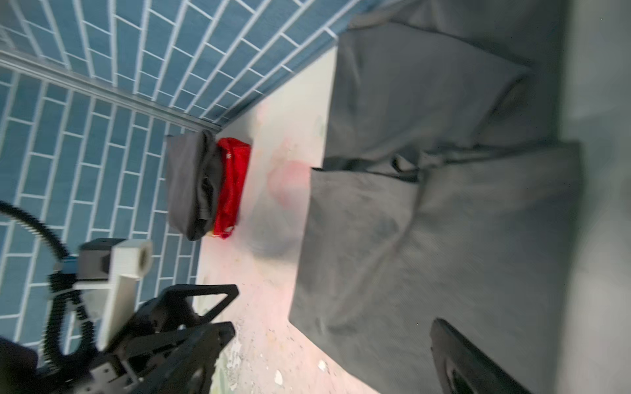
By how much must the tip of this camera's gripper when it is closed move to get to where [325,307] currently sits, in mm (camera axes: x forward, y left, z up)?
(170, -7, -63)

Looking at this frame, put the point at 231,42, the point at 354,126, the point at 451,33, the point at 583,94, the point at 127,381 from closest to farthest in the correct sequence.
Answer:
the point at 583,94
the point at 127,381
the point at 451,33
the point at 354,126
the point at 231,42

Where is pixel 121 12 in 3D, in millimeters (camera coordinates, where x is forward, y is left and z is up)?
(364, 326, 295)

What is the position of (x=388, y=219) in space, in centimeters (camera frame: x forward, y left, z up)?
(22.0, -6.7, -1.3)

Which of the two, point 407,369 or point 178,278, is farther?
point 178,278

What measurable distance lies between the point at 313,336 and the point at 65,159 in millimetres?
727

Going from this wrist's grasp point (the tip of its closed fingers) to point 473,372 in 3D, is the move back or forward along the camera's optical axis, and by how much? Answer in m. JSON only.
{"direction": "back", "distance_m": 0.028}

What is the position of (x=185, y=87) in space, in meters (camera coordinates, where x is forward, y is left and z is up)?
(0.558, 0.339, 0.277)

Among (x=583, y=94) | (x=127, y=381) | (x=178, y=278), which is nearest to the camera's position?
(x=583, y=94)

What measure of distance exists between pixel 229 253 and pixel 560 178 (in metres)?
0.536

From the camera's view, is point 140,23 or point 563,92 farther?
point 140,23

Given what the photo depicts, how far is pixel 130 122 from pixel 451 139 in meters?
0.806

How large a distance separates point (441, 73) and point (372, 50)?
0.095m

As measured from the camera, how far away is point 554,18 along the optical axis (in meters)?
0.154

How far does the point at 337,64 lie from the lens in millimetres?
301

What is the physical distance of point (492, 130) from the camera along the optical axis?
171mm

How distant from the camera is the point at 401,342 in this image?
0.636 feet

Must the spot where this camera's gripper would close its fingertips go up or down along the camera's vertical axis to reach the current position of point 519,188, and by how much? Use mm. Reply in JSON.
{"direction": "up", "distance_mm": 61}

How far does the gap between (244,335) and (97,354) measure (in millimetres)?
260

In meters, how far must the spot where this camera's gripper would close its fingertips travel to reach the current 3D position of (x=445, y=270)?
0.130

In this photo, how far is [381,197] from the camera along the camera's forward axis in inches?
8.81

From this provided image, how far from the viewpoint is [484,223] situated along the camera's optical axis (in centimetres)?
16.5

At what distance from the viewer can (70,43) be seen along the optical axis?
45.0cm

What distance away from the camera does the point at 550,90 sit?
0.150 m

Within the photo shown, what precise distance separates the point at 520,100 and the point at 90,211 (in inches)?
33.70

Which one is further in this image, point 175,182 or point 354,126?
point 175,182

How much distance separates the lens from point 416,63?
0.740 ft
